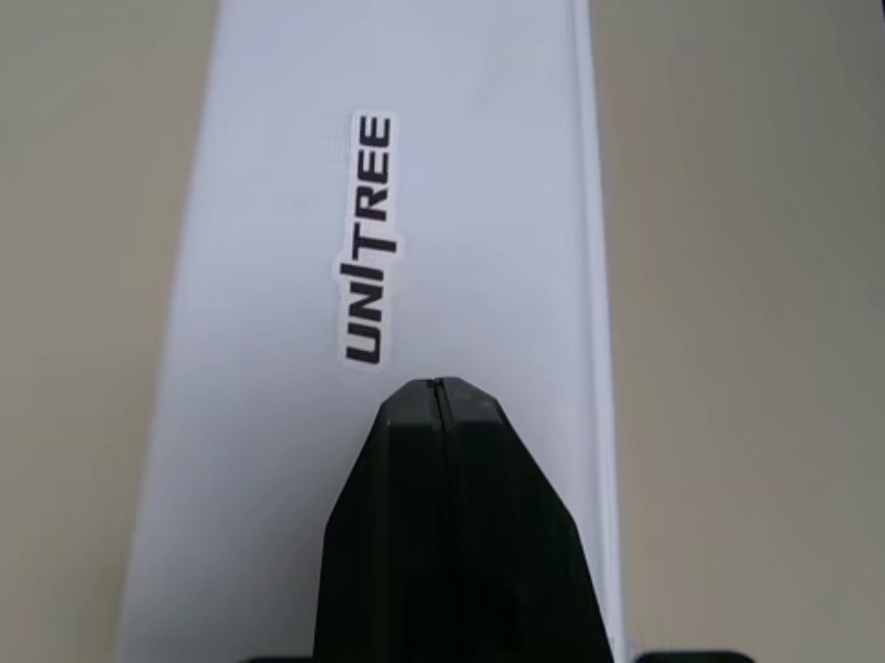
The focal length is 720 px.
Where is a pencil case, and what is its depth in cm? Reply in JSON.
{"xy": [400, 158], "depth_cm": 16.4}
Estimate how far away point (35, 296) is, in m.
0.159
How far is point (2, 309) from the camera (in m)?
0.159
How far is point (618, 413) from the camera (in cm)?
14.7
